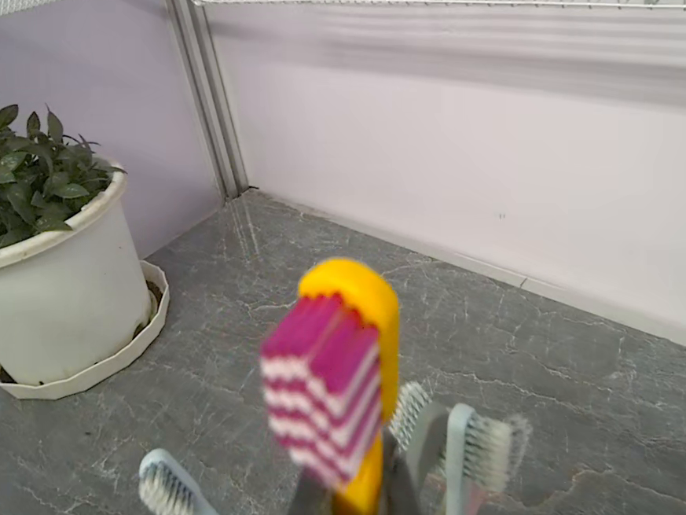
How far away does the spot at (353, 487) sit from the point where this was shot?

8.4 centimeters

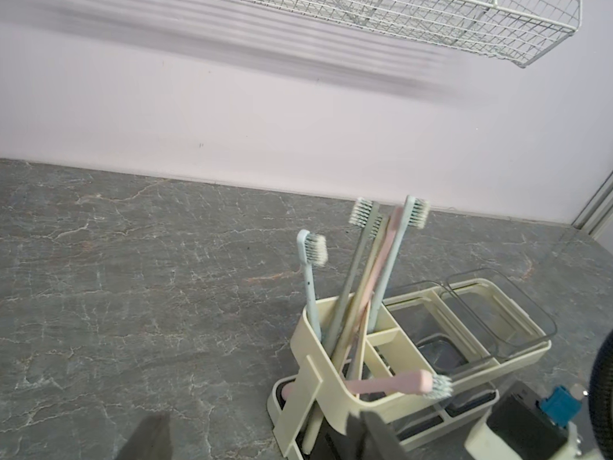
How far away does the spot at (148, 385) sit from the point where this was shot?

32.3 centimeters

